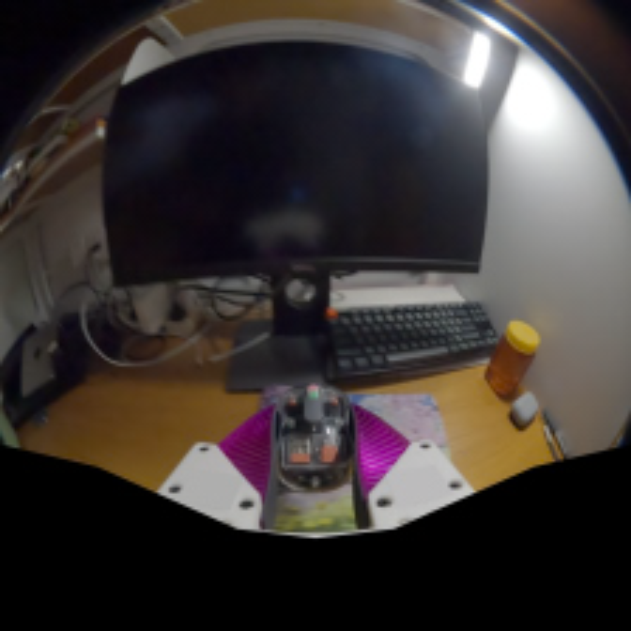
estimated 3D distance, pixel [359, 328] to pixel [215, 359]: 26 cm
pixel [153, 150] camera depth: 19 cm
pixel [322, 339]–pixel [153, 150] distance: 41 cm
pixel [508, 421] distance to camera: 28 cm
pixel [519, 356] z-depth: 29 cm
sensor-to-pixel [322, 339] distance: 45 cm
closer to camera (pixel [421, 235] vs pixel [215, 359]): pixel [421, 235]
